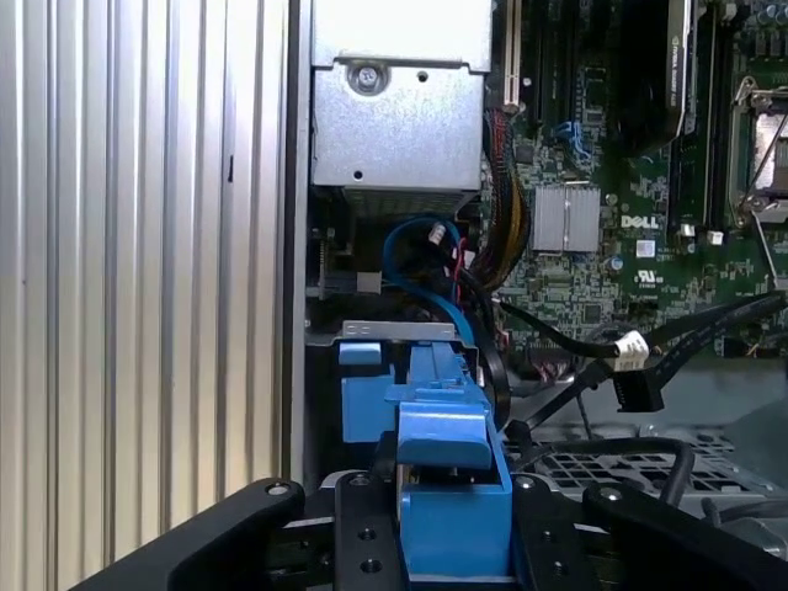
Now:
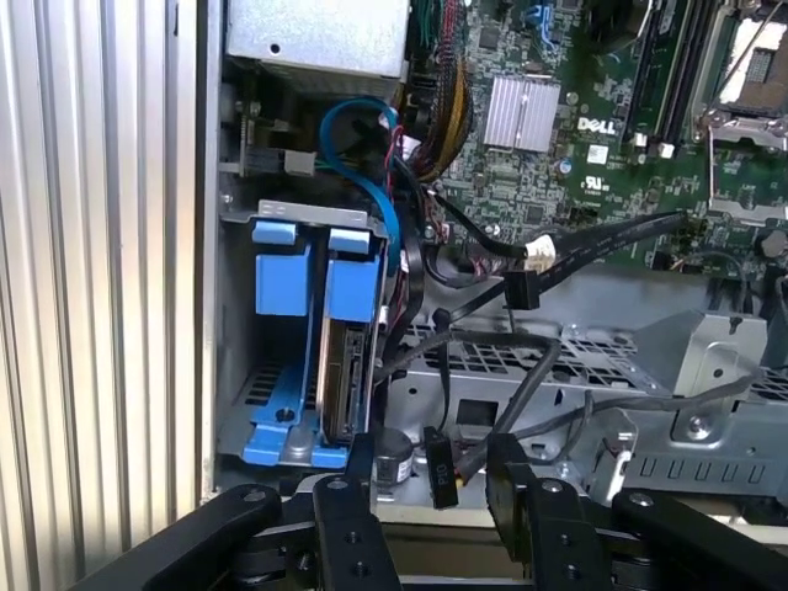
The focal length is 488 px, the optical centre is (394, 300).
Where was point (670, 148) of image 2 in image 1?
[719, 235]
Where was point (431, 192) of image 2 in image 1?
[496, 300]
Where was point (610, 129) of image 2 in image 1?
[653, 224]
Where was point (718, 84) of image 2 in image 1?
[750, 172]
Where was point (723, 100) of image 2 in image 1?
[758, 186]
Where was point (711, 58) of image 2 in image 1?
[736, 151]
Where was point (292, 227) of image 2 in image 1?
[377, 346]
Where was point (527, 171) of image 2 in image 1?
[578, 272]
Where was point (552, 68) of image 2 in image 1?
[588, 174]
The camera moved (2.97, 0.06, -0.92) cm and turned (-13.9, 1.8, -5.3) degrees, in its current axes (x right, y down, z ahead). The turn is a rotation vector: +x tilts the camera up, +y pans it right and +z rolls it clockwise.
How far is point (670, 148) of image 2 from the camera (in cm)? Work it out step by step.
Match in image 1: (719, 235)
Lens distortion: small
Without the rotation = (719, 235) rotated by (13.9, -1.8, 5.3) degrees = (725, 143)
Disparity in x = 725 − 670 = 55 px
Pixels from centre = 725 − 394 = 331 px
Depth = (focal length × move right − pixels from centre × move ahead) / disparity = (488 × 2.97 − 331 × (-0.92)) / 55 = (1449.36 − (-304.52)) / 55 = 1753.88 / 55 = 31.9 cm
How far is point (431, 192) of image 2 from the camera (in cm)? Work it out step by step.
Match in image 1: (496, 300)
Lens distortion: small
Without the rotation = (496, 300) rotated by (13.9, -1.8, 5.3) degrees = (488, 189)
Disparity in x = 488 − 431 = 57 px
Pixels from centre = 488 − 394 = 94 px
Depth = (focal length × move right − pixels from centre × move ahead) / disparity = (488 × 2.97 − 94 × (-0.92)) / 57 = (1449.36 − (-86.48)) / 57 = 1535.84 / 57 = 26.9 cm
